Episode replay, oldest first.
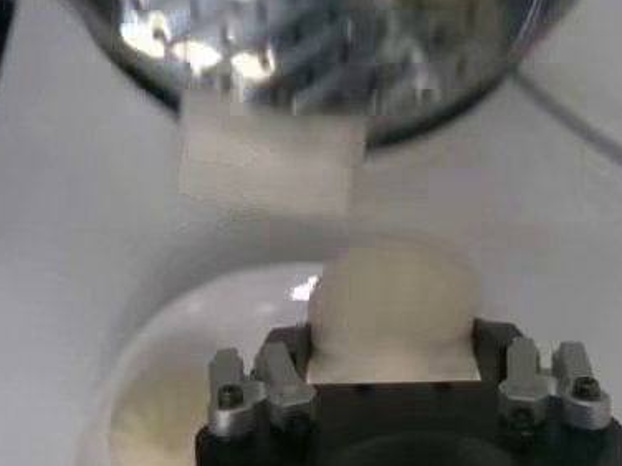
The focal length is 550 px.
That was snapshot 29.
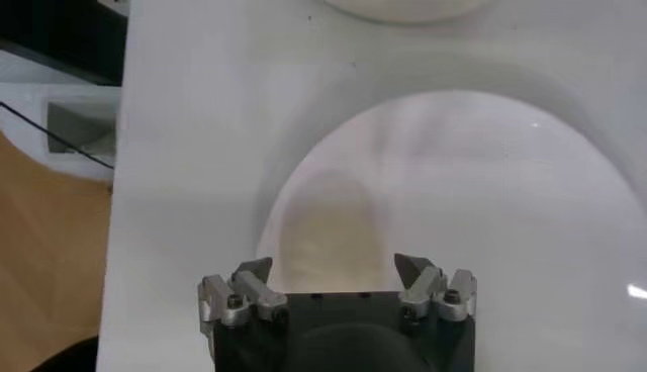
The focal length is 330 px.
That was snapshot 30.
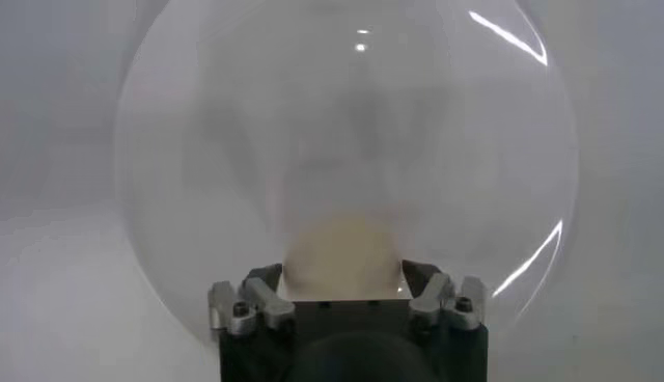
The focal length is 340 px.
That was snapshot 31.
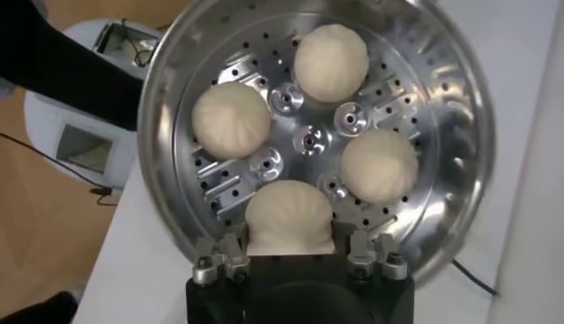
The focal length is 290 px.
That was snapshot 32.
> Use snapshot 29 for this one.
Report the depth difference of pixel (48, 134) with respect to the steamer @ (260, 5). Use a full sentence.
Along the optical axis, pixel (48, 134) is offset behind the steamer @ (260, 5) by 14.7 cm.
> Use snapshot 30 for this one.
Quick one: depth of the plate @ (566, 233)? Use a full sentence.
Looking through the camera, the plate @ (566, 233) is about 27.4 cm away.
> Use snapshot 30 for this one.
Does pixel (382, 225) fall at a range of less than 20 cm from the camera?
No.
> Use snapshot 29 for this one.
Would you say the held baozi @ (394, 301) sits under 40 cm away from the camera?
Yes.
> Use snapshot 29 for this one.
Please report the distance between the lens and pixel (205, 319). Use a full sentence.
The range from the camera to pixel (205, 319) is 42.4 cm.
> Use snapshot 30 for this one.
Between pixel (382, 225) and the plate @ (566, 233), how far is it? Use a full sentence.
The distance of the plate @ (566, 233) from pixel (382, 225) is about 15.4 cm.
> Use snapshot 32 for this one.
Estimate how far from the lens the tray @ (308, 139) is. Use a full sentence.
The tray @ (308, 139) lies at roughly 30.8 cm from the camera.
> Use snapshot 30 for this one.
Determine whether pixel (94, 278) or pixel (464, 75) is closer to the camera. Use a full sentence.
Of pixel (94, 278) and pixel (464, 75), the camera is closer to pixel (464, 75).
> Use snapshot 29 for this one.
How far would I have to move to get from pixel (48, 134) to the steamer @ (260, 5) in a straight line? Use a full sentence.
The direct distance between pixel (48, 134) and the steamer @ (260, 5) works out to 23.6 cm.
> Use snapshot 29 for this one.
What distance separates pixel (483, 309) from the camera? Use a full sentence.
The camera sees pixel (483, 309) at a depth of 44.3 cm.
